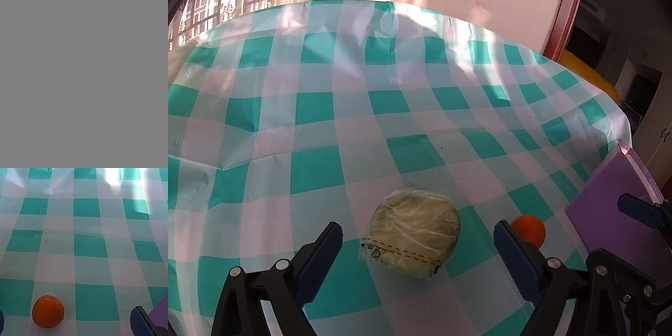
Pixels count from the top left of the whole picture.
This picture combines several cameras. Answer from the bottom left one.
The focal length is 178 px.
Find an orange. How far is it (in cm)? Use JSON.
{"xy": [48, 311], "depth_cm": 17.6}
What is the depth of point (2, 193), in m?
0.374
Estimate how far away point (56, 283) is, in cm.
24.2
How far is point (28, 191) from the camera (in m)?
0.388
